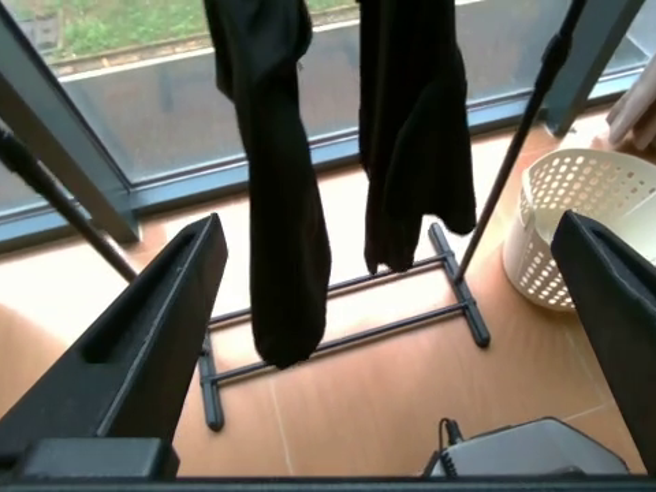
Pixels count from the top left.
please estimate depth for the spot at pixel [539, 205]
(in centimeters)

132 centimetres

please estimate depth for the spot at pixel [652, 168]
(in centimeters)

108 centimetres

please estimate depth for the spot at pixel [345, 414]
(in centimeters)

115 centimetres

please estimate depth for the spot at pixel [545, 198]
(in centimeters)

129 centimetres

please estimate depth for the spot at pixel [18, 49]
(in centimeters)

95 centimetres

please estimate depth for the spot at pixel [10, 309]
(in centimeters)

136 centimetres

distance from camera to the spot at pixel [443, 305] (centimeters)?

129 centimetres

